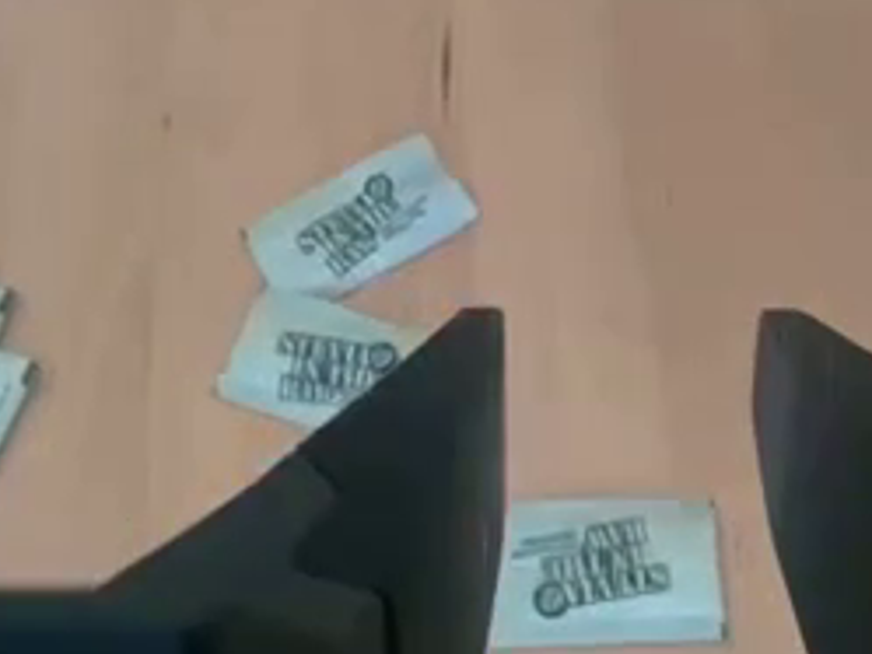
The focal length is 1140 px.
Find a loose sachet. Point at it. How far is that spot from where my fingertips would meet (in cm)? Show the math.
Where the fingertips would meet: pixel (610, 382), depth ≈ 10.9 cm
Loose sachet: pixel (611, 578), depth ≈ 28.5 cm
Ahead = object depth - fingertip depth = 28.5 - 10.9 = 17.6 cm
Right of the fingertips ≈ 1.7 cm
Down from the fingertips ≈ 7.9 cm
Straight-line distance = √(ahead² + right² + down²) = √(17.6² + 1.7² + 7.9²) = 19.4 cm
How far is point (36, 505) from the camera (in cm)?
30.6
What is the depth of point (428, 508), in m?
0.075
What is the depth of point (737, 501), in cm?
29.2
